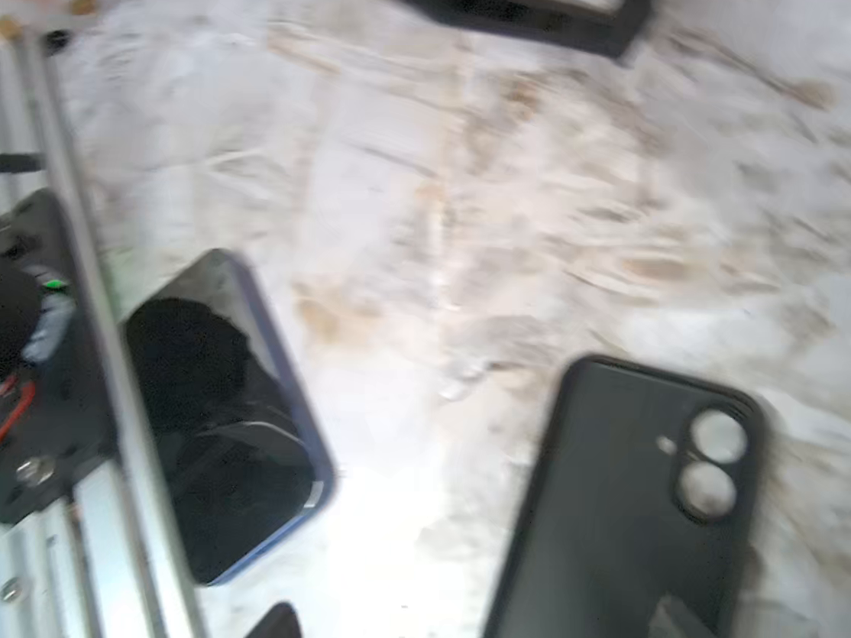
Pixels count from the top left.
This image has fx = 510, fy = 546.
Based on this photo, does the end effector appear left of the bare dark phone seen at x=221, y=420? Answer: no
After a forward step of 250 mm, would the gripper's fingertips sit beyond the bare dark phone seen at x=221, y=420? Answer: yes
